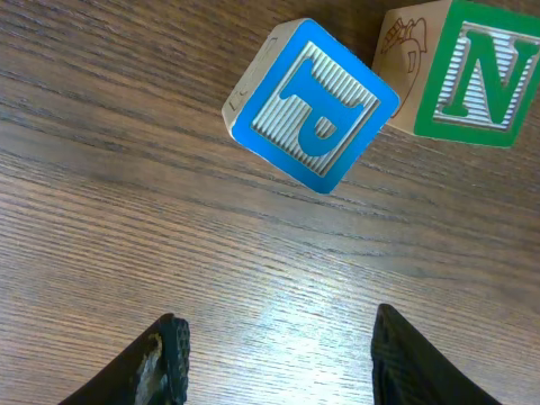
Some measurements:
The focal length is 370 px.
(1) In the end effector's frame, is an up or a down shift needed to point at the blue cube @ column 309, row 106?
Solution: up
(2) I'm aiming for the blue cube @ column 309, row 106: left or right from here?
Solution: right
